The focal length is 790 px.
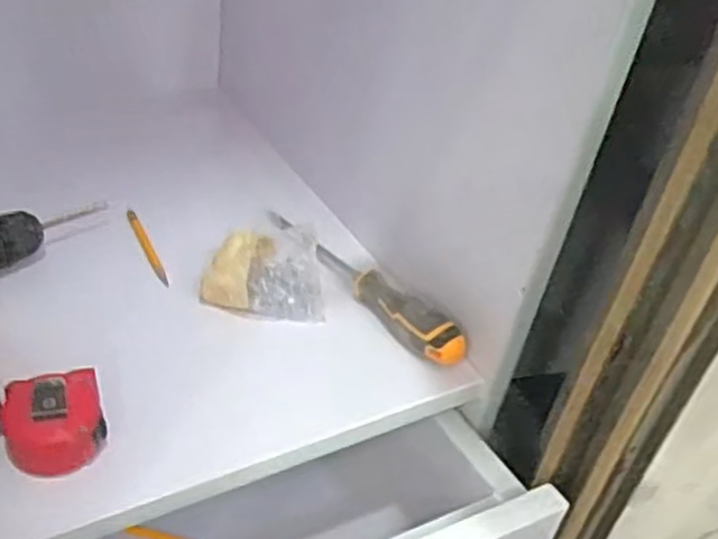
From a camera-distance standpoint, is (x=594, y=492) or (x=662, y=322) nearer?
(x=662, y=322)

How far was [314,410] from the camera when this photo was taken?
689mm

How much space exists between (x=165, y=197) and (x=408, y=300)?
0.843ft

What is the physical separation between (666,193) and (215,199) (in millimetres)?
406

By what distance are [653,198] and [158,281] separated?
374 mm

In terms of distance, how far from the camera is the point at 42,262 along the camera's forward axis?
62.5cm

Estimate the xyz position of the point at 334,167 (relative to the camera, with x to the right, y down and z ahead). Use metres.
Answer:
(-0.023, -0.095, 0.744)

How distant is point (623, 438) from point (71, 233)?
1.508 feet

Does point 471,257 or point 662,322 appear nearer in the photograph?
point 662,322

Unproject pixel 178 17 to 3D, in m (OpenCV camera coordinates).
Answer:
(-0.194, -0.271, 0.842)

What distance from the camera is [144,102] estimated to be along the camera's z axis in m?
0.83

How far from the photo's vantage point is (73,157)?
0.77 m

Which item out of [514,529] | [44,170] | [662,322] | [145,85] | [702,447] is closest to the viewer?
[662,322]

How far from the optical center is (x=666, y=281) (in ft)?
1.62

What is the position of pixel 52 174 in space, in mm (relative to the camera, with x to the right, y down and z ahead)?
(-298, -92, 745)

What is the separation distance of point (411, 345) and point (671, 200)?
0.761ft

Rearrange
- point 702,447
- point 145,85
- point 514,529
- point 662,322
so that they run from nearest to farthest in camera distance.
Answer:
1. point 662,322
2. point 514,529
3. point 702,447
4. point 145,85

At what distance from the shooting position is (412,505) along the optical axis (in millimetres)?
701

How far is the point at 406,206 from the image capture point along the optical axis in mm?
670

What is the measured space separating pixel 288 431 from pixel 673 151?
1.216 feet

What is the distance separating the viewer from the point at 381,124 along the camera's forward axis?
2.227ft

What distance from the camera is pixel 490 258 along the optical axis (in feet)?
1.95
